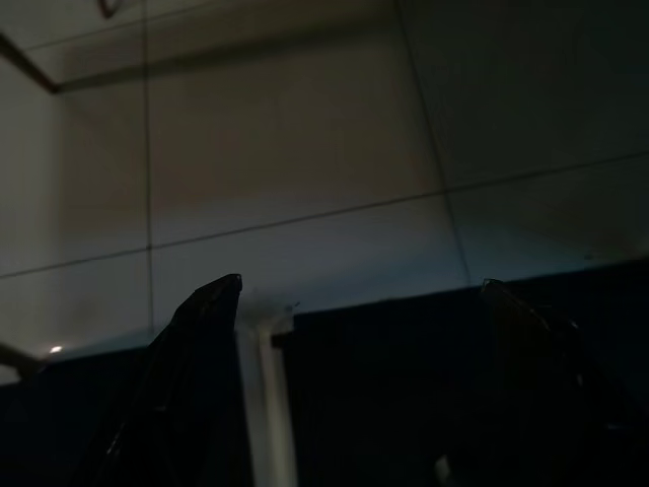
Tell me how far into the scene the spot at pixel (66,28) sits, measured from the camera.
A) 245 mm
B) 883 mm
C) 465 mm
B) 883 mm
Tell me how far into the scene the spot at pixel (503,303) sits, measured from the camera.
A) 102 mm
B) 153 mm
A) 102 mm
Tell me how far into the scene the spot at pixel (538,72) sits, measured from the camera.
A) 3786 mm
B) 796 mm
C) 1736 mm
D) 365 mm
B) 796 mm
Tell me how far into the scene the spot at pixel (273,210) sits, measured from the camera.
A) 726 mm
B) 1215 mm
A) 726 mm
Tell me how far into the scene the spot at pixel (381,297) sits, measured from the camera.
A) 204 mm
B) 361 mm
C) 115 mm
D) 639 mm
D) 639 mm
